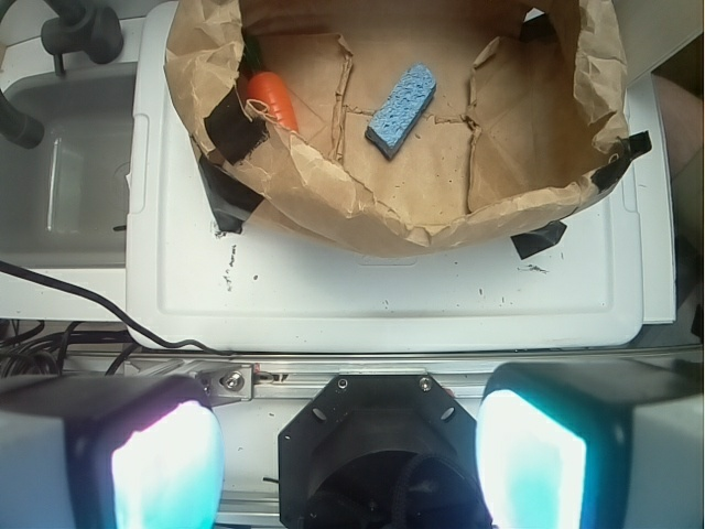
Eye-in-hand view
Ignore everything else; how wide is the sponge? Tell me briefly.
=> Looks like 2.7 cm.
How long is the sponge? Tell me briefly.
=> Roughly 6.9 cm.
Compare the depth of the grey sink and the sponge; which is closer to the camera? Tell me briefly.
=> The sponge.
What is the direct line distance between the white plastic lid located at (387,299) and the bag located at (364,211)? Answer in a sentence.
=> I'd say 13.3 cm.
